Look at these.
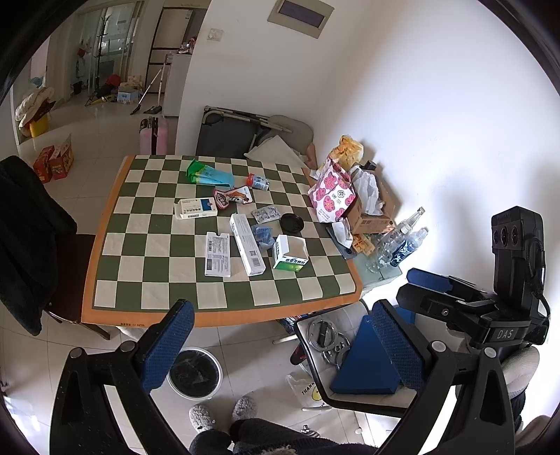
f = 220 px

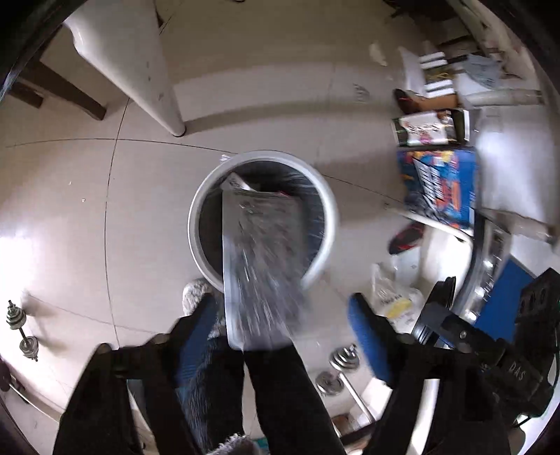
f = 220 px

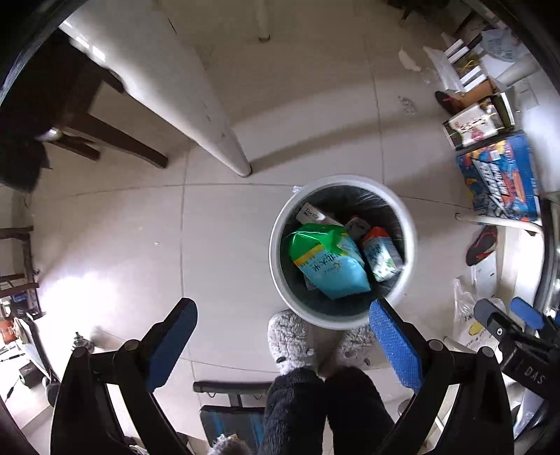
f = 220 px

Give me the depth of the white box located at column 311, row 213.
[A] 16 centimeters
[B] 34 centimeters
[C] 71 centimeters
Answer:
B
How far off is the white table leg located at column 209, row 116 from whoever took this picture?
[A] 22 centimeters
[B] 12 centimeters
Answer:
A
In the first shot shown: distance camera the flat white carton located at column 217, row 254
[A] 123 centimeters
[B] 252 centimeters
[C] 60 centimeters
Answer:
C
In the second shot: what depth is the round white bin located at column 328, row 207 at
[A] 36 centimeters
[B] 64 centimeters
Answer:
A
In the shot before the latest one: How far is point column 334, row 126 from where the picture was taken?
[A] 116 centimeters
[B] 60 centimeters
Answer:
B
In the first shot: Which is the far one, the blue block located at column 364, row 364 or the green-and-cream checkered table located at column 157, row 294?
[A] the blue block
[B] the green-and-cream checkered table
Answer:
A
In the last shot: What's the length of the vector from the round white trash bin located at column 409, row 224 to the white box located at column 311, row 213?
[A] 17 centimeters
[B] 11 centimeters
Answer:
A
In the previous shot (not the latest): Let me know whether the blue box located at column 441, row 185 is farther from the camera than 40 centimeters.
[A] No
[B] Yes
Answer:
B
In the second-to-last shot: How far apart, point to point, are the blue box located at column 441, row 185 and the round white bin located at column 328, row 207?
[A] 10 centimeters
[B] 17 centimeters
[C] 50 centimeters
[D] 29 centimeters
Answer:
C
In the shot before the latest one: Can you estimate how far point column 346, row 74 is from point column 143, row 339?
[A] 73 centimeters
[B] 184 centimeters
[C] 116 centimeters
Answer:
C
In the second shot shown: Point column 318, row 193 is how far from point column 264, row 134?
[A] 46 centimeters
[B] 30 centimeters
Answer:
B
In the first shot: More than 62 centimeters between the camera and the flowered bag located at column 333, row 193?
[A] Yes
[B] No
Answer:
A
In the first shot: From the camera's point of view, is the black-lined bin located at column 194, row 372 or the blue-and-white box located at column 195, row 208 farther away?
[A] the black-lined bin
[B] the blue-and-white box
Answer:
A
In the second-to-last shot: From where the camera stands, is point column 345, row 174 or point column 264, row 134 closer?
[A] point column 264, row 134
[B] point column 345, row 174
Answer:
A
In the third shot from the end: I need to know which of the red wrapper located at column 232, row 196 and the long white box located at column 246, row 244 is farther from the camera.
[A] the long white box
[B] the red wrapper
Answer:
B
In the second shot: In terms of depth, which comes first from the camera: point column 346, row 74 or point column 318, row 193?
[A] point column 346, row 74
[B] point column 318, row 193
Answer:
B
